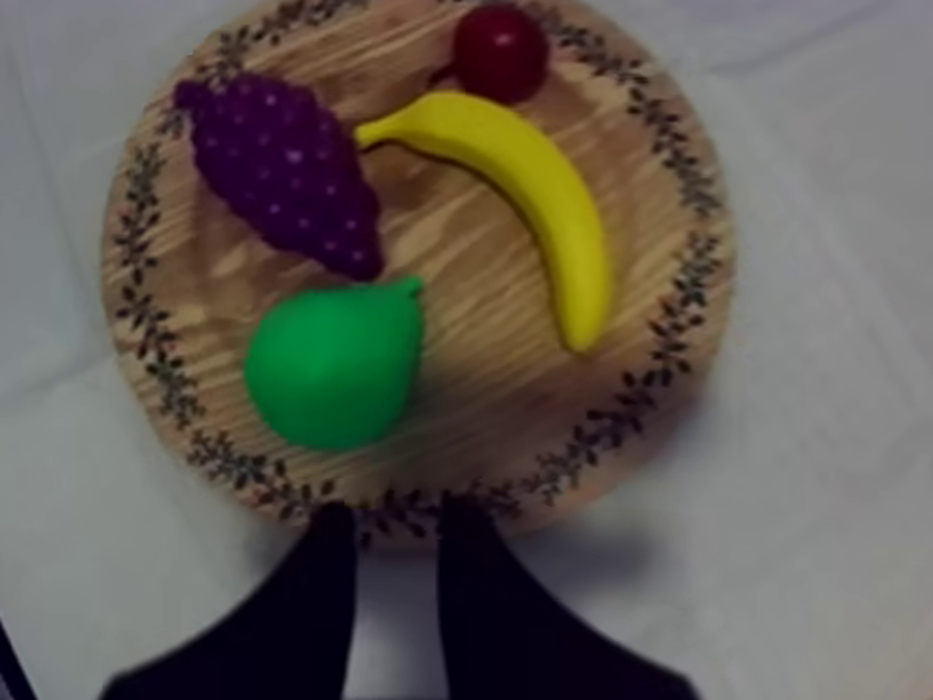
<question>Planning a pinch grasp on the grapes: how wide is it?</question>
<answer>6.0 centimetres, roughly.</answer>
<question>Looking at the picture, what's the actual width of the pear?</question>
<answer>About 7.0 centimetres, judging by the image.</answer>
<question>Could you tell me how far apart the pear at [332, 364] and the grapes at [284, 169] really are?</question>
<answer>8.9 centimetres or so.</answer>
